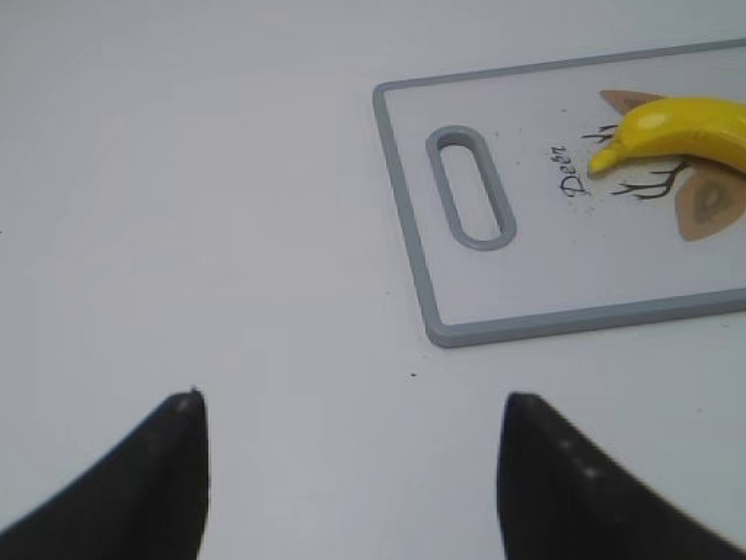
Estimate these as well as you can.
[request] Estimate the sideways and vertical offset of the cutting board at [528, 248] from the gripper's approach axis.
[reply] right: 11 centimeters, down: 7 centimeters
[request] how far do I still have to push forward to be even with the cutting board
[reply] 30 centimeters
